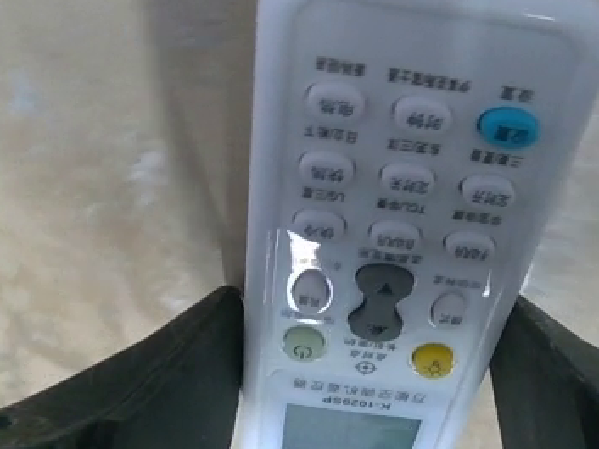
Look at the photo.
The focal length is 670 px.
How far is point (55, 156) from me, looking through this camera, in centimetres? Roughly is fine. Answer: roughly 14 centimetres
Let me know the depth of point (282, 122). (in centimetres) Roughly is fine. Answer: roughly 10 centimetres
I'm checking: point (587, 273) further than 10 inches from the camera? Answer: no
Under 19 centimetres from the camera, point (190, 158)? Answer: yes
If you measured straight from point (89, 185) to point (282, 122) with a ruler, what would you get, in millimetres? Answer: roughly 57 millimetres
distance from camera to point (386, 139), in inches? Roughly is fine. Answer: roughly 4 inches
